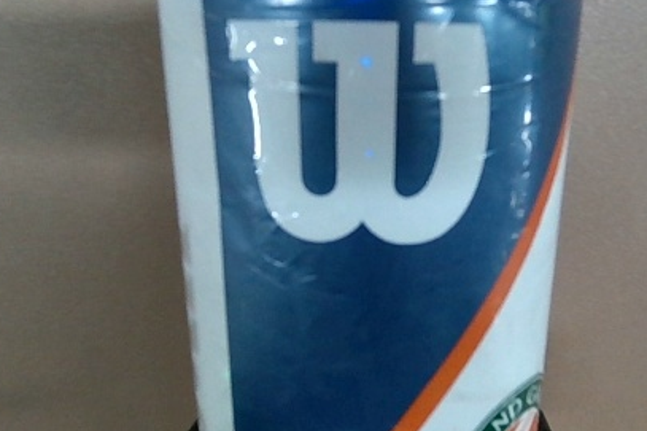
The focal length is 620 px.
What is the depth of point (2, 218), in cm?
15.9
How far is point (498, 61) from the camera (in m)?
0.089
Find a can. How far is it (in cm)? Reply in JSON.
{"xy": [371, 3], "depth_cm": 8.2}
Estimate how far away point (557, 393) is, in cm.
18.7
